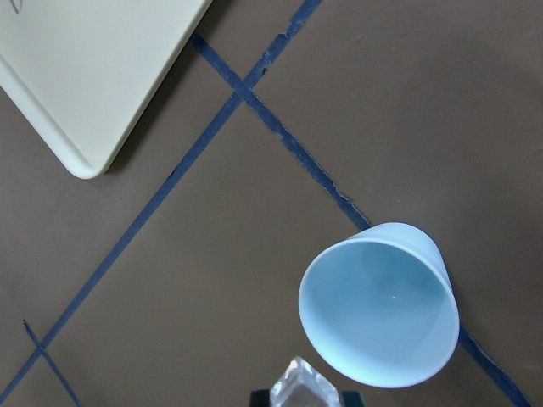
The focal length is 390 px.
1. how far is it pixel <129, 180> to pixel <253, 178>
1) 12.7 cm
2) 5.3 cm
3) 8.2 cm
1
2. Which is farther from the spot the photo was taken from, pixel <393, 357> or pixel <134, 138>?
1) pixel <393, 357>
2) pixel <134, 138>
2
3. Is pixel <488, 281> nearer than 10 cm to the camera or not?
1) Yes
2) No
2
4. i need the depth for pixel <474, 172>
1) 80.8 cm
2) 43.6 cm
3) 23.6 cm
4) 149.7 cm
3
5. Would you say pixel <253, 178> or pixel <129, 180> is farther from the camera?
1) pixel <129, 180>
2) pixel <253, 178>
1
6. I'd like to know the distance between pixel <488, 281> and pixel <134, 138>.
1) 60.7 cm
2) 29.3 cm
2
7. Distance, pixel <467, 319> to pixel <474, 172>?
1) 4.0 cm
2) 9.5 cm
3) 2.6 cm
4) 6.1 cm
2
